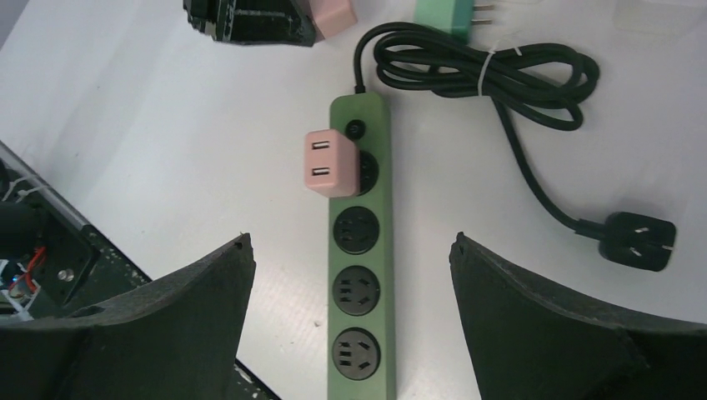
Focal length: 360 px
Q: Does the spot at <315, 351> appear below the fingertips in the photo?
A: Yes.
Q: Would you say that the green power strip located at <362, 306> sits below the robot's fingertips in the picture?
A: Yes.
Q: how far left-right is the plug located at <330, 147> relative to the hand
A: Roughly 1.5 cm left for the plug located at <330, 147>.
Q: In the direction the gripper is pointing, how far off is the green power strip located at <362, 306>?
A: Around 2.3 cm to go.
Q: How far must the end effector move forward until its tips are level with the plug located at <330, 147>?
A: About 9.4 cm along the axis.
